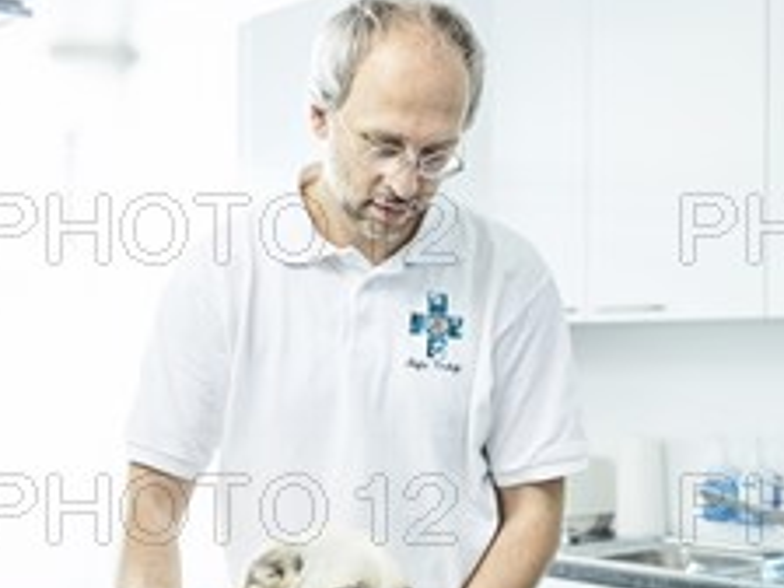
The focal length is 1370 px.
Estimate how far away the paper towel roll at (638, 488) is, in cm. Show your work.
Opposite edges: (641, 436), (641, 539)
True size ≈ 26.0 cm
Size in pixels = 539 − 436 = 103 px
Depth = focal length × true size ÷ size in pixels = 1370 × 26.0 ÷ 103 = 345.8 cm
